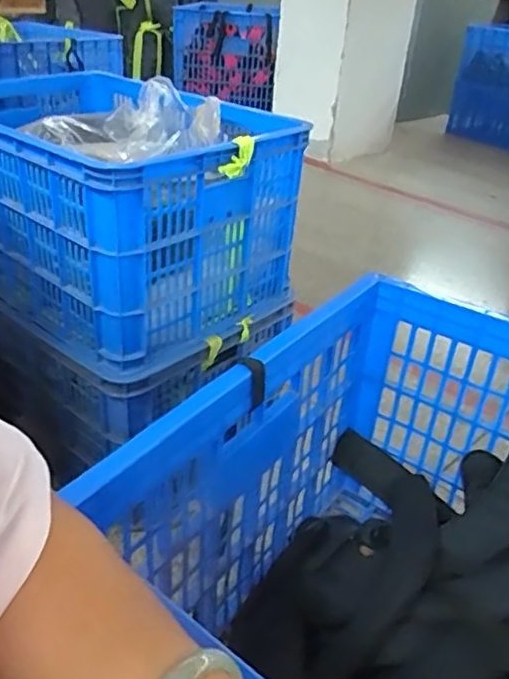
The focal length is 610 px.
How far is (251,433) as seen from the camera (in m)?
0.742

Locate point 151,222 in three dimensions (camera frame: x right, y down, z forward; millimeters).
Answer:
(-133, -151, 769)

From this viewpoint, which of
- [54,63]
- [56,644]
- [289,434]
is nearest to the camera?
[56,644]

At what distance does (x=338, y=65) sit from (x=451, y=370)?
1977 millimetres

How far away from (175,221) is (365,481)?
0.530 metres

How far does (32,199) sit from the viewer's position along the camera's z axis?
838 mm

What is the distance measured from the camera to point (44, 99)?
45.08 inches

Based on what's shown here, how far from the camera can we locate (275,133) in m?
0.897

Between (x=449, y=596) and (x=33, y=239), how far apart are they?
0.741m

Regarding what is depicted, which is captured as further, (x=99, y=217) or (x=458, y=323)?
(x=458, y=323)

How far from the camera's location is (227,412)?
2.245ft

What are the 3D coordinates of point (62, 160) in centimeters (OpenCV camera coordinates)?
(-23.9, -22.3, 73.1)

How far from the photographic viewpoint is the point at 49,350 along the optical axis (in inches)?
36.25

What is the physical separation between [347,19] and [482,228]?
1.030 m

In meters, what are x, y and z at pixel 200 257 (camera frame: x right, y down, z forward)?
(-0.079, -0.119, 0.871)

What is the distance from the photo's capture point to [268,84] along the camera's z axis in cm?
270.7

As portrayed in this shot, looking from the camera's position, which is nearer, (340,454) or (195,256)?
(195,256)

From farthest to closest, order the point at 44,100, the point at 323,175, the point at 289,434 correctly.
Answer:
the point at 323,175
the point at 44,100
the point at 289,434

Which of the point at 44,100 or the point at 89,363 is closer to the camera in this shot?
the point at 89,363

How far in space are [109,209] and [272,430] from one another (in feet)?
1.131

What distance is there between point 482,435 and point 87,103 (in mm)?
955

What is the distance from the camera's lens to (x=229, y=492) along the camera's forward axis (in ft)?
2.444

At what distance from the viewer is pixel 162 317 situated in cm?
85.7
